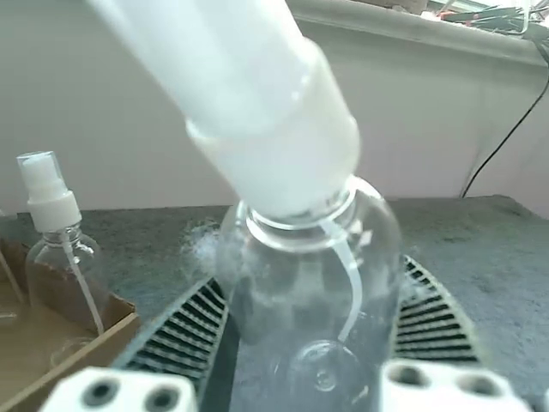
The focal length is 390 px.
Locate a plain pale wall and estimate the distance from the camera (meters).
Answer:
[102, 102], 0.407 meters

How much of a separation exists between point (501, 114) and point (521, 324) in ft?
1.38

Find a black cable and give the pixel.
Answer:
(509,132)

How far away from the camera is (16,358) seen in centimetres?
25.5

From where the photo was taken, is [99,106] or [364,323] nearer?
[364,323]

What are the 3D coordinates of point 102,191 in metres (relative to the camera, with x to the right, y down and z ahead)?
(-0.199, -0.016, 0.448)

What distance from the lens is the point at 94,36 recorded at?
1.238 ft

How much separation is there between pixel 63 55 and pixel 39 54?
0.067ft

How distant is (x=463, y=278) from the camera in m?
0.43

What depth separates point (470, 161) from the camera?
68.4 cm

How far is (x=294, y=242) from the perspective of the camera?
3.59 inches

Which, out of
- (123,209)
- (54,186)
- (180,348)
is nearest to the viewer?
(180,348)

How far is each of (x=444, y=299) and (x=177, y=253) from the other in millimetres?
337

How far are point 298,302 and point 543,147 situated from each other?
81.1 centimetres

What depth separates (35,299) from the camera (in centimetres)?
28.7

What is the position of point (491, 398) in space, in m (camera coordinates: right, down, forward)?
(0.035, 0.031, 0.062)

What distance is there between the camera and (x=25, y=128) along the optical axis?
0.39 metres

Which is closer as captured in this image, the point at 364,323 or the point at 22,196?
the point at 364,323

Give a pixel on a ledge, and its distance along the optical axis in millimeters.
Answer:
(413, 26), 492 millimeters

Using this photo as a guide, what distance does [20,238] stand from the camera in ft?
1.24
